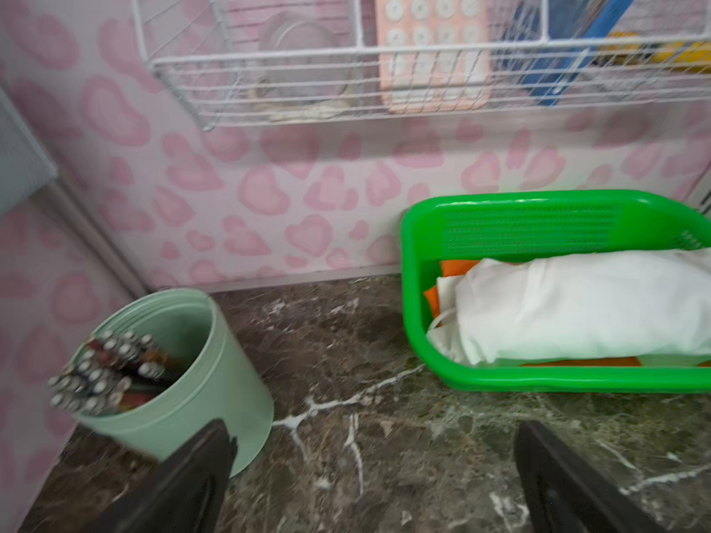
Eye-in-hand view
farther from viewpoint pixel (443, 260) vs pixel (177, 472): pixel (443, 260)
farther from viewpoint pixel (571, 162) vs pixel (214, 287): pixel (214, 287)
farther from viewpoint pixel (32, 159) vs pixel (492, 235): pixel (492, 235)
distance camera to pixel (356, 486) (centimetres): 29.1
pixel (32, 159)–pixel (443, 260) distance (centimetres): 46.6
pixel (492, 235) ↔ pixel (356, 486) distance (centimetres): 34.3
